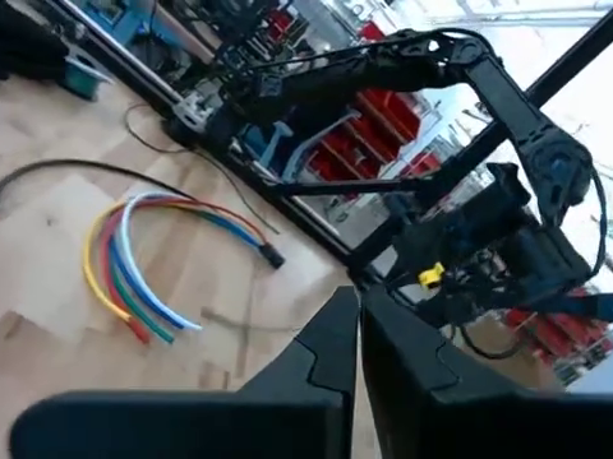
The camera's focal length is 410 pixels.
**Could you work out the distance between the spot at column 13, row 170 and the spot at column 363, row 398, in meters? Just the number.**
0.419

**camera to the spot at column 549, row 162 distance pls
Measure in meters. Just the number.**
0.413

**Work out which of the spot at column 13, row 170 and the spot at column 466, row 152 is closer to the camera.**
spot at column 13, row 170

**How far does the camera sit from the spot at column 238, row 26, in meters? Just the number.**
2.951

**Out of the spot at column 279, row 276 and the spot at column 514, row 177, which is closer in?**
spot at column 514, row 177

